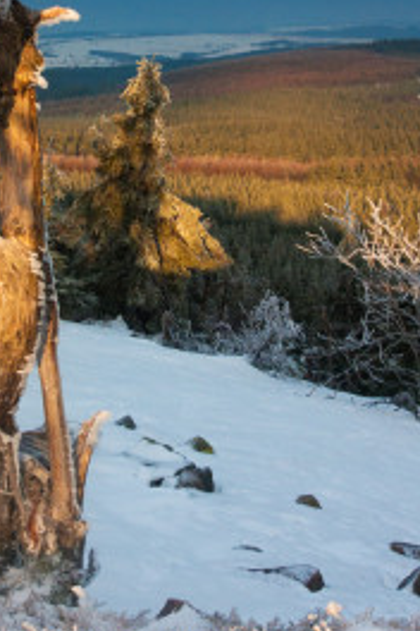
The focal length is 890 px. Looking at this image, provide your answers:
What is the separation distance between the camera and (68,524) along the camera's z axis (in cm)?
605

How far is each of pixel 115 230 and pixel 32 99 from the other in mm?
24684

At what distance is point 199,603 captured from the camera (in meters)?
7.66

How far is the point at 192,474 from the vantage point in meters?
11.2

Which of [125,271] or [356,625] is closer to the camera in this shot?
[356,625]

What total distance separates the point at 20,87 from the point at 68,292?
79.6ft

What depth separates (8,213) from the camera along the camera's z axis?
538 centimetres

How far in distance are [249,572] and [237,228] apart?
178 ft

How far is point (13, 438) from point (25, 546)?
28.3 inches

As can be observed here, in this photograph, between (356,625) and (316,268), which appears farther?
(316,268)

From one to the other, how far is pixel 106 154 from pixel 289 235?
3359cm

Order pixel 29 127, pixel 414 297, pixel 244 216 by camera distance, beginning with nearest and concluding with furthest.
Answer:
pixel 29 127
pixel 414 297
pixel 244 216

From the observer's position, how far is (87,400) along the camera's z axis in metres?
14.2

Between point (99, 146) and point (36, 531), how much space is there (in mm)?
24178

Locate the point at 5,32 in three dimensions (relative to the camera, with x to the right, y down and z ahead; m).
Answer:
(-1.21, -1.67, 5.04)

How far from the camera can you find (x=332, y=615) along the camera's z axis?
5.61m

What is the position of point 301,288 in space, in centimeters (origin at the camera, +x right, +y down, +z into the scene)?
(464, -157, 4750)

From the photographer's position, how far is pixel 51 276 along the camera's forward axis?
5684mm

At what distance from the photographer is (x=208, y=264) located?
30591mm

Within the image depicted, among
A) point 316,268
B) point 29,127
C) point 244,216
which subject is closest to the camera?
point 29,127

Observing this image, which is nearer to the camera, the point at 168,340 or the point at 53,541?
the point at 53,541

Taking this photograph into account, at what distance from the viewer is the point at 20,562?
5899 mm

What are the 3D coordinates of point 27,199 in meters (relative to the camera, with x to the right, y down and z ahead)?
(-1.11, -0.70, 5.36)
